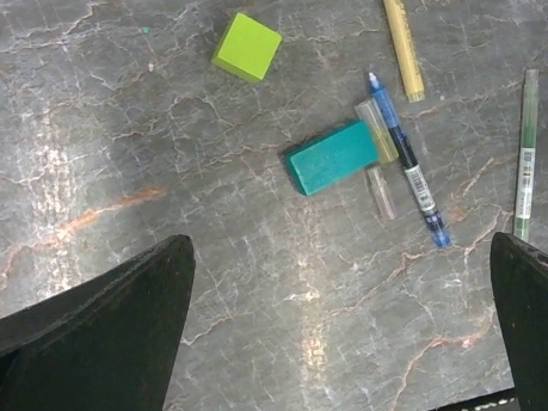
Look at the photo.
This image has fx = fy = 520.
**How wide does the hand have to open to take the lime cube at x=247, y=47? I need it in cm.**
About 2.6 cm

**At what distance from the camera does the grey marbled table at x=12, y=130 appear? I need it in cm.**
About 24.4 cm

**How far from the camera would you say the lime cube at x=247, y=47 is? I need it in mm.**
About 256 mm

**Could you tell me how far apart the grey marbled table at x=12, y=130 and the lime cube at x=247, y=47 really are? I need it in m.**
About 0.119 m

